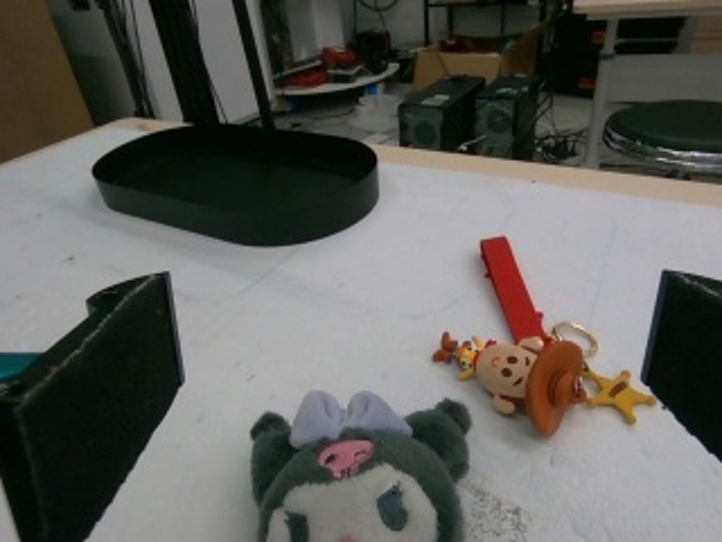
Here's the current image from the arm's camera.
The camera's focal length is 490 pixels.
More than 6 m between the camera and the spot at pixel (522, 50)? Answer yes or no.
no
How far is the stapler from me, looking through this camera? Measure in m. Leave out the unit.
not in view
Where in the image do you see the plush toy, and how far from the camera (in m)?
(359, 479), 0.145 m
